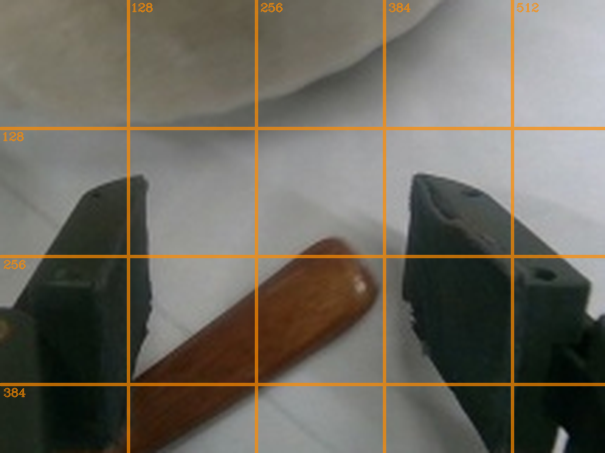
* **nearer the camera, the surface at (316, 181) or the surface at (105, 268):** surface at (105, 268)
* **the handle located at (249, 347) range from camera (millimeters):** 112
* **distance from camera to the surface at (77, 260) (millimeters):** 74
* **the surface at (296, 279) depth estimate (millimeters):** 115
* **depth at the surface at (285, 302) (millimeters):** 114
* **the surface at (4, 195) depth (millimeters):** 139
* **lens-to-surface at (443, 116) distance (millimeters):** 129
